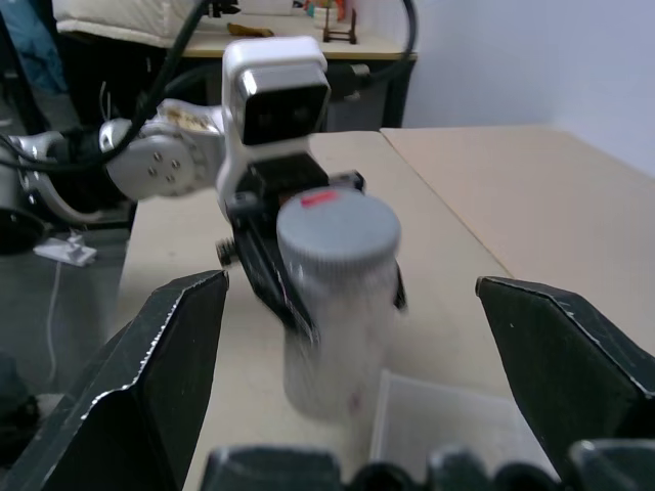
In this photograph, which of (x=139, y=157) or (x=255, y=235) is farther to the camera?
(x=139, y=157)

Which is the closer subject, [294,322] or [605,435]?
[605,435]

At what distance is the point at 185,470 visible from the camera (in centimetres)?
7.2

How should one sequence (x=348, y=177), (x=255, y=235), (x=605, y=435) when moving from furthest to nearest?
(x=348, y=177) → (x=255, y=235) → (x=605, y=435)

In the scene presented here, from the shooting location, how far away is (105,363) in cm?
6.1

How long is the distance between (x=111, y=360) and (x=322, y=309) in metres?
0.106

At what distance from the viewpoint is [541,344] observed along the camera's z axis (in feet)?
0.256

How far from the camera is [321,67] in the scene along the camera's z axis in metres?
0.191

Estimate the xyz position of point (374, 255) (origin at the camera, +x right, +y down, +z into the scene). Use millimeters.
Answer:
(19, 4, 150)

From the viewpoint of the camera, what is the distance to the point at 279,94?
18.2 centimetres

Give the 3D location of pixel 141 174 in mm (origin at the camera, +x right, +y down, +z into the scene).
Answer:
(-127, -49, 284)

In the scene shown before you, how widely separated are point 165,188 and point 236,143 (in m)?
0.110

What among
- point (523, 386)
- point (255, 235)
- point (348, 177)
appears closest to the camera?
point (523, 386)

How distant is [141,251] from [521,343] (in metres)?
0.413

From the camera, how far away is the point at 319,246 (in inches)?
5.91

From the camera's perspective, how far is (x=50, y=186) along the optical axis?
28.3cm

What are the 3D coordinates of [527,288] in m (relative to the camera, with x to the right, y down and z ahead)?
(0.043, 0.009, 0.084)

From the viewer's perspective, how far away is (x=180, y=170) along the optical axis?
284 mm

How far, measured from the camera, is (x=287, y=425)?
28.0 centimetres

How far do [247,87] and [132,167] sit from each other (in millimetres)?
143

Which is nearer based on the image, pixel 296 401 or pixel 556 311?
pixel 556 311

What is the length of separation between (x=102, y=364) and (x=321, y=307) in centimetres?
10.6

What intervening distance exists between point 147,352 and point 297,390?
0.163 metres
